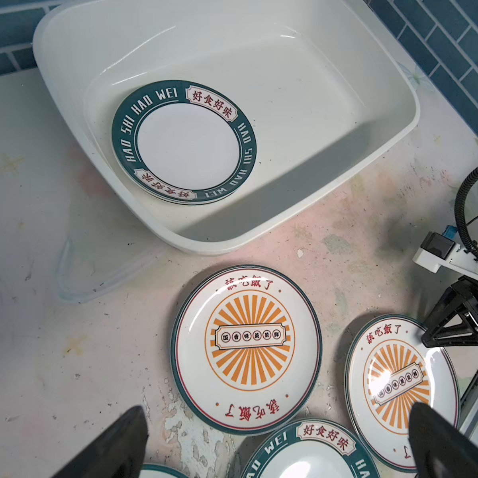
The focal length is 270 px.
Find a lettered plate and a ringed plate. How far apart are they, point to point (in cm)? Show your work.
Lettered plate: pixel (245, 349), depth ≈ 32.5 cm
Ringed plate: pixel (312, 449), depth ≈ 30.9 cm
Difference in the image plane ≈ 12.9 cm
Depth difference = 32.5 − 30.9 = 1.6 cm
Total distance = √(difference in the image plane² + depth difference²) = √(12.9² + 1.6²) = 13.0 cm
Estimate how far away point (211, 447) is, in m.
0.290
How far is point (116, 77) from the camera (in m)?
0.363
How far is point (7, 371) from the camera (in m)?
0.260
